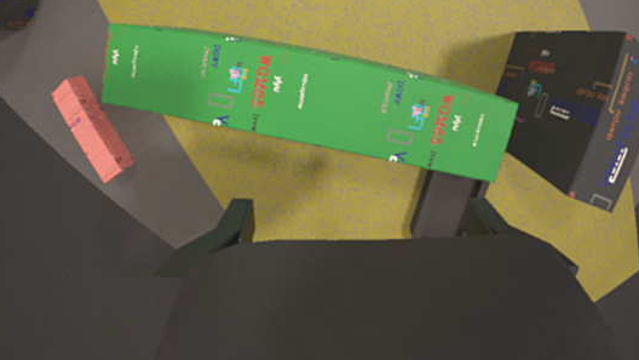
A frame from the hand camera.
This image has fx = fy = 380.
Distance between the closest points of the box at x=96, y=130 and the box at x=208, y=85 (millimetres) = 77
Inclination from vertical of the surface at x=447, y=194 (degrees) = 90
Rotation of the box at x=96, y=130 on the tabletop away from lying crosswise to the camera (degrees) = 59
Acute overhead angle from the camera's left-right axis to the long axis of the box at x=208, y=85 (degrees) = 11
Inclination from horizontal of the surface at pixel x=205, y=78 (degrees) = 0
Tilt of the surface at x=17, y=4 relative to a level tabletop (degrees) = 90
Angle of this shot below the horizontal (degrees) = 69
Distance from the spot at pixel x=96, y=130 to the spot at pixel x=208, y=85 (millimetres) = 159
